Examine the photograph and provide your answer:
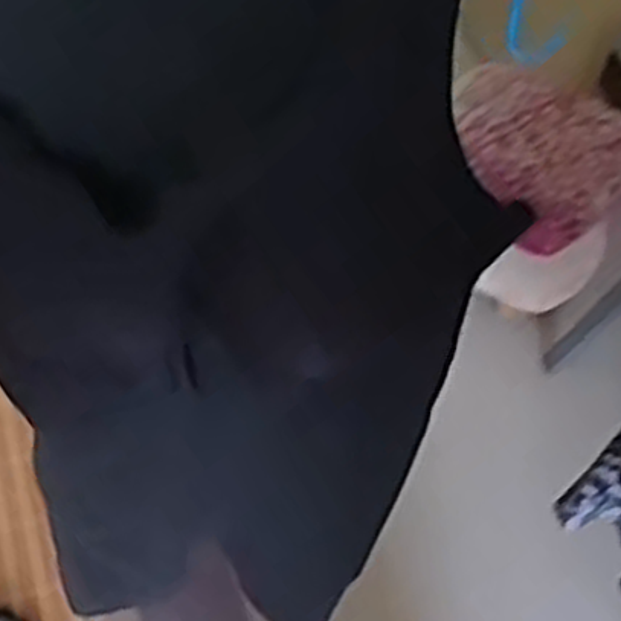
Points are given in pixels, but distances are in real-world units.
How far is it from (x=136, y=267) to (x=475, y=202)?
6.39 inches

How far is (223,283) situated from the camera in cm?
52.5

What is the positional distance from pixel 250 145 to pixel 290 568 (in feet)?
1.179

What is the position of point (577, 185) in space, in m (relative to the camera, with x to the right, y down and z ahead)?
(0.336, -0.157, 1.444)

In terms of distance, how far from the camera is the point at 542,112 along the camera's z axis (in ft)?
5.017

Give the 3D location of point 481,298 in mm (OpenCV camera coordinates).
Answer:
(240, -16, 1593)

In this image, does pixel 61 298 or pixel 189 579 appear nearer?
pixel 61 298

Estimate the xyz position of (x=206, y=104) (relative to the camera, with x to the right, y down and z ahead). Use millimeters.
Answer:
(-43, -85, 457)

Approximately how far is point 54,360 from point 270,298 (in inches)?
5.32

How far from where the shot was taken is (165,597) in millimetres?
779

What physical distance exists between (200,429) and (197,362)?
0.186ft

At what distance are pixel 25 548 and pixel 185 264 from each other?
16.89 inches

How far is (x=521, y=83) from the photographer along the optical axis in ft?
4.977

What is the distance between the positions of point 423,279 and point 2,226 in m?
0.203

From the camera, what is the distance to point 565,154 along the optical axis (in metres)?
1.509

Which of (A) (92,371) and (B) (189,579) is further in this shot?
(B) (189,579)

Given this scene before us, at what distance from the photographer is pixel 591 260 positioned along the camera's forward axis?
1457mm

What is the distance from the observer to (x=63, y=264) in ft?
1.750

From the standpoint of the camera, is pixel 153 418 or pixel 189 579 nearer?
pixel 153 418

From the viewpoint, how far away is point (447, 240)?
49.4cm

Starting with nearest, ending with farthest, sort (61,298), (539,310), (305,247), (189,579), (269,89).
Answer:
(269,89), (305,247), (61,298), (189,579), (539,310)

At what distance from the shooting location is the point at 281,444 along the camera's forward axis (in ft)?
2.046

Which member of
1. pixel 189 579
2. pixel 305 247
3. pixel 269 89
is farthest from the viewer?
pixel 189 579
